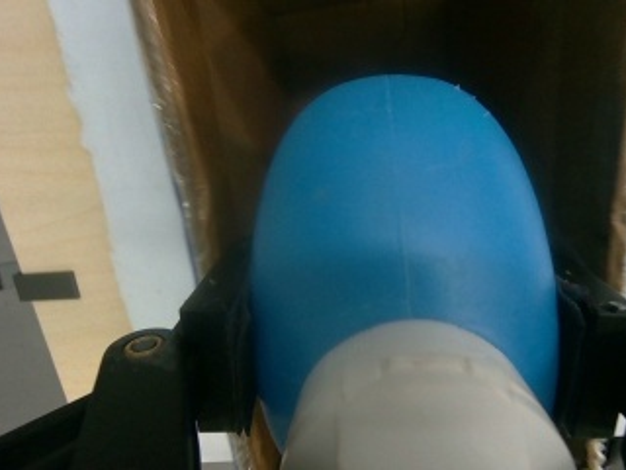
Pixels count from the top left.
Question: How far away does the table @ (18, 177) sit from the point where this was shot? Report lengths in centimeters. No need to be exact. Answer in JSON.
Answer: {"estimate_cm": 29}

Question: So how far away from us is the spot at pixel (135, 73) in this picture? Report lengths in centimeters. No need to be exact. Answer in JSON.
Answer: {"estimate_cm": 26}

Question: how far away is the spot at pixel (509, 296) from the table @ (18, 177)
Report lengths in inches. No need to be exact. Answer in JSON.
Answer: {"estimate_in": 13}

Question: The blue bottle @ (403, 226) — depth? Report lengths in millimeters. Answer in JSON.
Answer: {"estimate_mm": 72}

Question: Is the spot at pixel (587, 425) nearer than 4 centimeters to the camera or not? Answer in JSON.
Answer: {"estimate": false}

